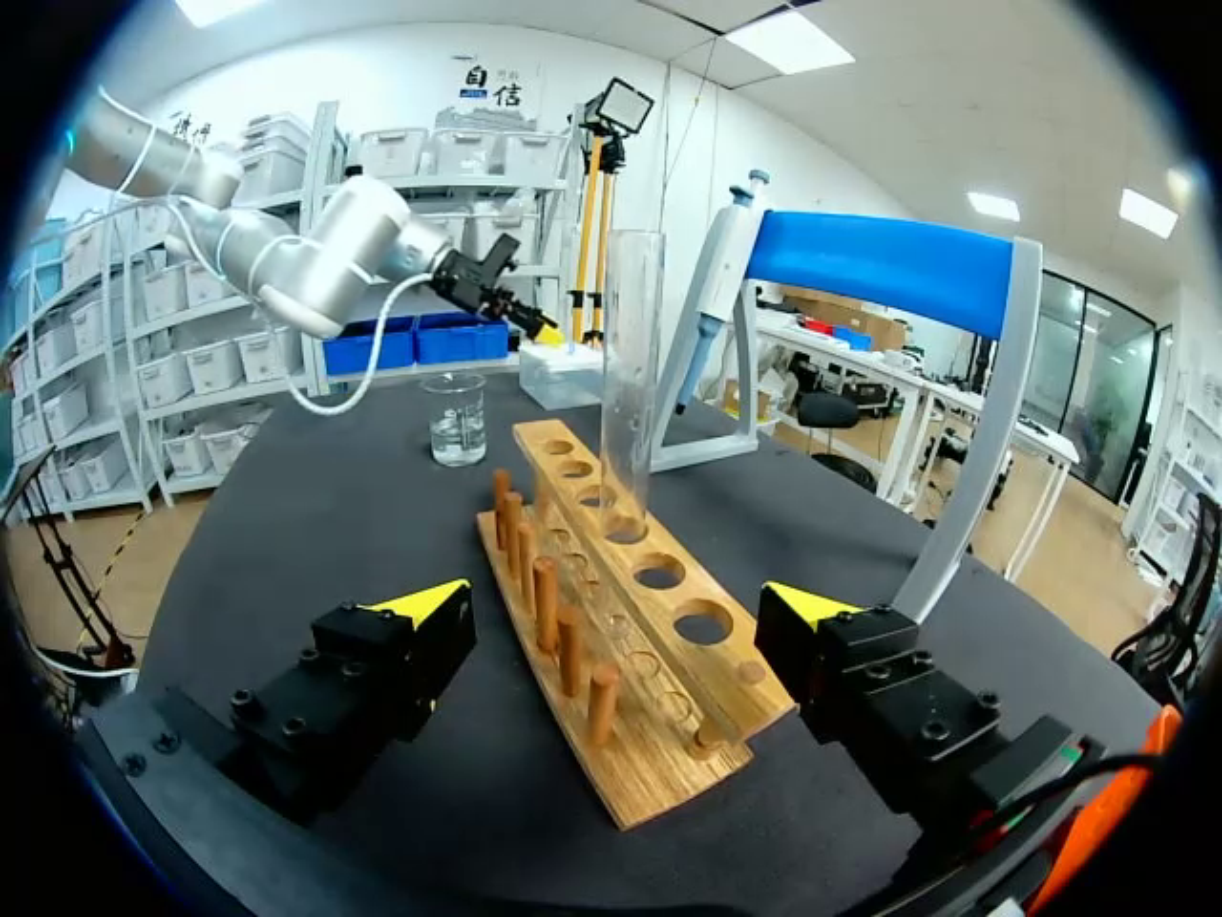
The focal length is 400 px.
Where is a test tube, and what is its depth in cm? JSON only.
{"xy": [634, 253], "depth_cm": 13.0}
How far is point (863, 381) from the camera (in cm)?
293.2
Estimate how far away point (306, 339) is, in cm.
130.4
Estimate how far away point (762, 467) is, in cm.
43.8
